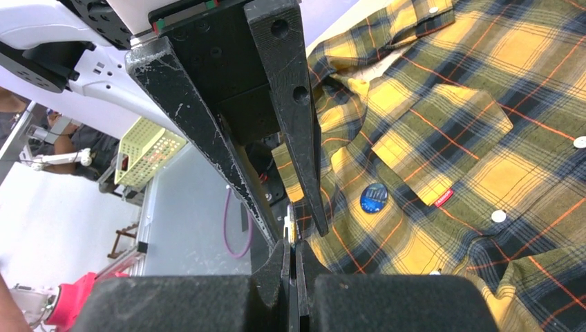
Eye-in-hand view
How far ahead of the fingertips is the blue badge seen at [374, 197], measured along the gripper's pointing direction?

Around 7.5 in forward.

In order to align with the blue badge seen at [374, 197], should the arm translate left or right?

For the blue badge seen at [374, 197], it's right.

